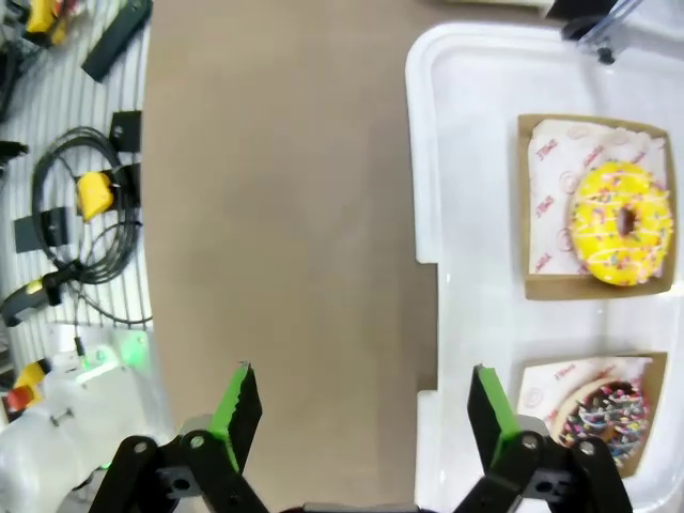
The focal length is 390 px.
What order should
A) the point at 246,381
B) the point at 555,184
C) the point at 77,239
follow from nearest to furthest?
1. the point at 246,381
2. the point at 555,184
3. the point at 77,239

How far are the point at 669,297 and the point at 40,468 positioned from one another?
0.642 meters

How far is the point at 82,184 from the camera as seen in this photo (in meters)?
0.444

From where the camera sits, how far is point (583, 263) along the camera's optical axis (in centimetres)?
26.3

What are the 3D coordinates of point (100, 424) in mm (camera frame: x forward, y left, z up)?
(397, 308, -203)

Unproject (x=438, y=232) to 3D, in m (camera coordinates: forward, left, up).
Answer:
(0.263, -0.067, 0.023)

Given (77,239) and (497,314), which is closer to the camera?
(497,314)

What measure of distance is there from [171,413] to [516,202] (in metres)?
0.367

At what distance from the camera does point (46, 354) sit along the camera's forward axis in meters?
0.530

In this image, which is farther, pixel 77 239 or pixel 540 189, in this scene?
pixel 77 239

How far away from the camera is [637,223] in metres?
0.227

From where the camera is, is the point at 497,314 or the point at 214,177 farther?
the point at 214,177

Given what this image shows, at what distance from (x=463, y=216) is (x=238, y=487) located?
9.65 inches

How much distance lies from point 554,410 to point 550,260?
129 millimetres

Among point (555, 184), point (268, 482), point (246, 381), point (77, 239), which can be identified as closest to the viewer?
point (246, 381)

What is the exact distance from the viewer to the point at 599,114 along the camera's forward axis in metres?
0.247

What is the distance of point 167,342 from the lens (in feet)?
1.086

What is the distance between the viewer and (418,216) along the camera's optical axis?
26.2 centimetres

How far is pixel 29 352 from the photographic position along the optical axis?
1.762 feet

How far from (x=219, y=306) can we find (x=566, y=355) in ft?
0.966

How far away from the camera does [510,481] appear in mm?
71

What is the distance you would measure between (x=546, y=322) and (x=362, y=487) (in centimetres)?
22.2

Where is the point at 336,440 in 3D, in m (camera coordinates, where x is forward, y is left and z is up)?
(0.319, 0.005, -0.155)
